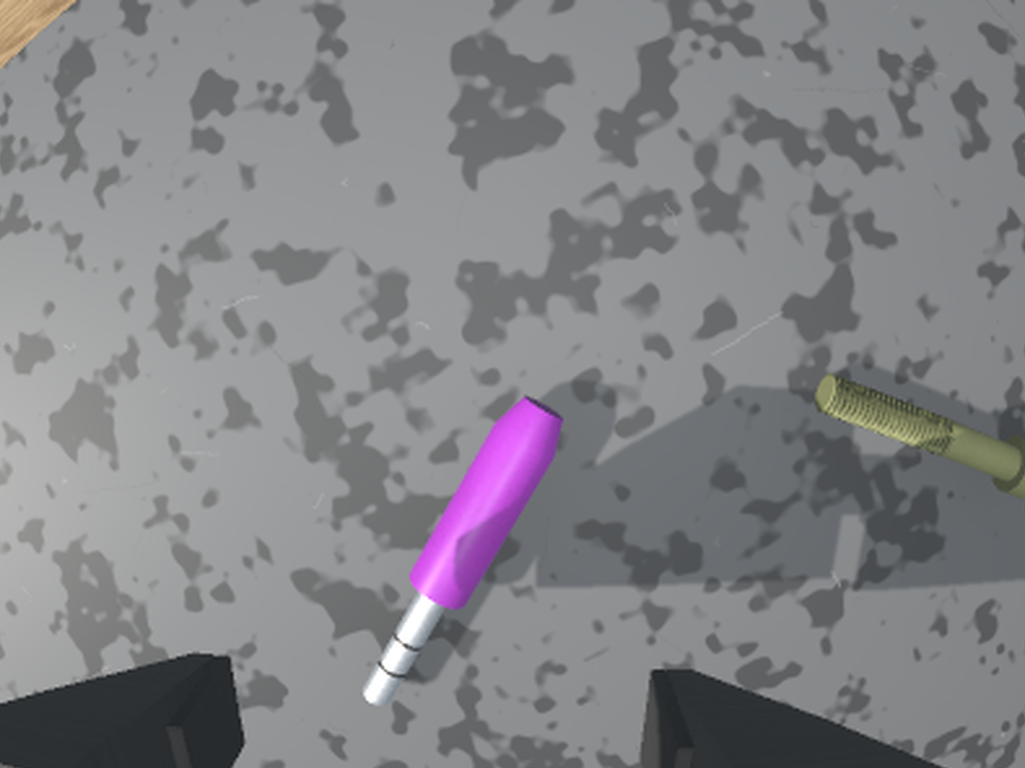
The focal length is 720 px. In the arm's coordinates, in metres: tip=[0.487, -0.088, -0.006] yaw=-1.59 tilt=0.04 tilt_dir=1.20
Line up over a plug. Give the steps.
Plug: at (470, 533)
Going straight down, the gripper lands at: (461, 601)
Gap right in the picture ≈ 0.003 m
Gap up in the picture ≈ 0.019 m
Picture right, in the arm's axes = (cos(yaw), sin(yaw)) = (cos(-1.59), sin(-1.59)) = (-0.019, -1.000)
Picture up, in the arm's axes = (-sin(yaw), cos(yaw)) = (1.000, -0.019)
Move = gap right × picture right + gap up × picture up = 0.003 × (-0.019, -1.000) + 0.019 × (1.000, -0.019) = (0.019, -0.003) m
Goal = tip + move = (0.487, -0.088) + (0.019, -0.003) = (0.506, -0.091) m
Length of the move = √(0.019² + (-0.003)²) = 0.019 m
Lined up before the move (within 0.02 m)? 0.019 < 0.02, so yes
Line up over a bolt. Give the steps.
Bolt: at (938, 434)
Going straight down, the gripper lands at: (461, 601)
Gap right in the picture ≈ 0.093 m
Gap up in the picture ≈ 0.040 m
Picture right, in the arm's axes = (cos(yaw), sin(yaw)) = (cos(-1.59), sin(-1.59)) = (-0.019, -1.000)
Picture up, in the arm's axes = (-sin(yaw), cos(yaw)) = (1.000, -0.019)
Move = gap right × picture right + gap up × picture up = 0.093 × (-0.019, -1.000) + 0.040 × (1.000, -0.019) = (0.038, -0.094) m
Goal = tip + move = (0.487, -0.088) + (0.038, -0.094) = (0.525, -0.182) m
Length of the move = √(0.038² + (-0.094)²) = 0.101 m
Lined up before the move (within 0.02 m)? 0.101 ≥ 0.02, so no
